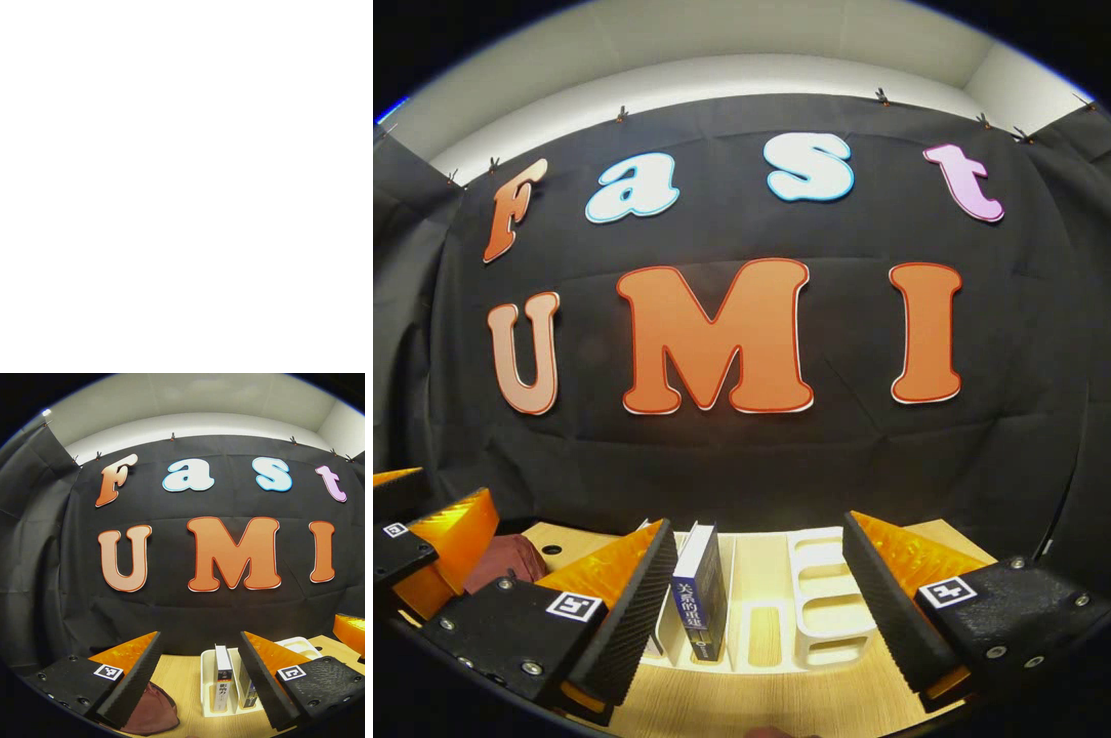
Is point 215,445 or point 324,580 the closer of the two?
point 324,580

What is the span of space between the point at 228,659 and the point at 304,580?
0.54 meters

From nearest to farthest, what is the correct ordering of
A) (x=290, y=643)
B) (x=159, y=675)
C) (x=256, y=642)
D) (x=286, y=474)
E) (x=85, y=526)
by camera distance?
(x=256, y=642), (x=290, y=643), (x=159, y=675), (x=286, y=474), (x=85, y=526)

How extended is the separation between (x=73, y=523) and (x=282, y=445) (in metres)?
1.35

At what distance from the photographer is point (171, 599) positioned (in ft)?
2.14

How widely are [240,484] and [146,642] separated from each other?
2.490 ft

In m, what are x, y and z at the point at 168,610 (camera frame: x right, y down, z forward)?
(-0.062, 0.269, 0.656)

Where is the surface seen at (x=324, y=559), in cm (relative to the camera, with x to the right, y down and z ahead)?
(66.6, 1.5, 55.2)

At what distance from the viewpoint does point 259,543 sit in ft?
1.97

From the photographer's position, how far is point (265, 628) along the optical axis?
1.954ft

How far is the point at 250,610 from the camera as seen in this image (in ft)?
1.99

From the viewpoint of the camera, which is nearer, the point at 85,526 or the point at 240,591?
the point at 240,591

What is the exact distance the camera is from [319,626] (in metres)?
0.55

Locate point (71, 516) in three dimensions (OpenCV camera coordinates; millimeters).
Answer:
(-667, -258, 773)

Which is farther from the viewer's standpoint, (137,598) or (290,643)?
(137,598)

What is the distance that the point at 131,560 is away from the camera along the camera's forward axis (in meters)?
0.70

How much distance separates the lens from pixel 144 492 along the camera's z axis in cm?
70.3

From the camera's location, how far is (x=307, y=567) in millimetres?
570

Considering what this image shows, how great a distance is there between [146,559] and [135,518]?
8.57 inches

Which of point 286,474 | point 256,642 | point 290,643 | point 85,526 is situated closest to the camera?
point 256,642

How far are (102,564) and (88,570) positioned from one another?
0.12 meters

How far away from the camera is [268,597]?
589 millimetres

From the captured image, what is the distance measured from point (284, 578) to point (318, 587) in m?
0.23
